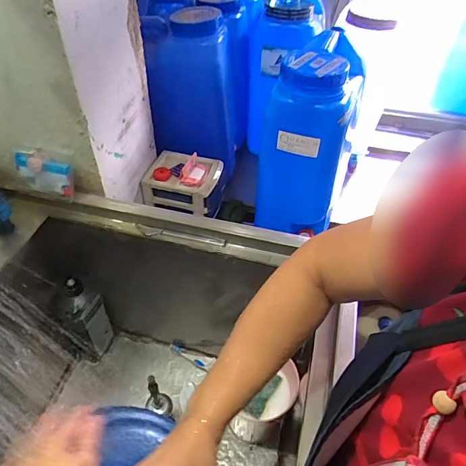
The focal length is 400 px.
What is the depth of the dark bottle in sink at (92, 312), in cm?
86.8
